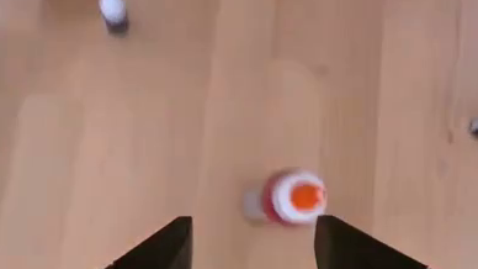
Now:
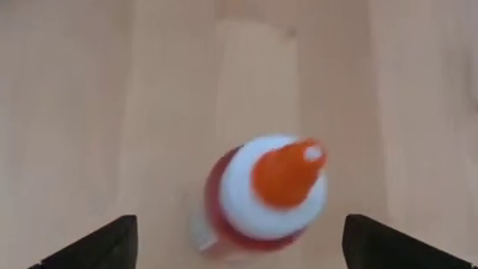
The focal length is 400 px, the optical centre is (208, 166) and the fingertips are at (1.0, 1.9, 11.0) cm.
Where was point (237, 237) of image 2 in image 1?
[277, 217]
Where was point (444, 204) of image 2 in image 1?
[411, 202]
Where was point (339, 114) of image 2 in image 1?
[347, 135]
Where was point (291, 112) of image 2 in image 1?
[315, 132]
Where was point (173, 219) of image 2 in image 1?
[232, 197]
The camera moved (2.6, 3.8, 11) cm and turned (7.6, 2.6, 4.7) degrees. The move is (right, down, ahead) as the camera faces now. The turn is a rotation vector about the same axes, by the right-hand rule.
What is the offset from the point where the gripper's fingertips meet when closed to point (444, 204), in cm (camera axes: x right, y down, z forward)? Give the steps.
Match in image 1: (411, 202)
Lens distortion: small
With the camera's turn undone = (411, 202) rotated by (-7.6, -2.6, -4.7) degrees = (396, 239)
Disparity in x = 396 − 444 = -48 px
Pixels from centre = 396 − 208 = 188 px
Depth = (focal length × move right − pixels from centre × move ahead) ÷ disparity = (400 × 2.6 − 188 × 11) ÷ (-48) = (1040 − 2068) ÷ (-48) = -1028 ÷ (-48) = 21.4 cm
Right of the camera = (x − centre x) × depth ÷ focal length = (444 − 208) × 21.4 ÷ 400 = 12.6 cm
Down from the camera = (y − centre y) × depth ÷ focal length = (204 − 166) × 21.4 ÷ 400 = 2.0 cm
Offset = (right, down, depth) − fingertips = (12.6, 2.0, 21.4) − (1.0, 1.9, 11.0) = (11.6, 0.1, 10.4) cm
Is that point where the fingertips would close? no
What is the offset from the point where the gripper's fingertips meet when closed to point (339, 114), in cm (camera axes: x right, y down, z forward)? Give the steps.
Match in image 1: (347, 135)
Lens distortion: small
With the camera's turn undone = (347, 135) rotated by (-7.6, -2.6, -4.7) degrees = (326, 178)
Disparity in y = 178 − 114 = 64 px
Pixels from centre = 178 − 166 = 12 px
Depth = (focal length × move down − pixels from centre × move ahead) ÷ disparity = (400 × 3.8 − 12 × 11) ÷ 64 = (1520 − 132) ÷ 64 = 1388 ÷ 64 = 21.7 cm
Right of the camera = (x − centre x) × depth ÷ focal length = (339 − 208) × 21.7 ÷ 400 = 7.1 cm
Down from the camera = (y − centre y) × depth ÷ focal length = (114 − 166) × 21.7 ÷ 400 = -2.8 cm
Offset = (right, down, depth) − fingertips = (7.1, -2.8, 21.7) − (1.0, 1.9, 11.0) = (6.1, -4.7, 10.7) cm
Is that point where the fingertips would close? no
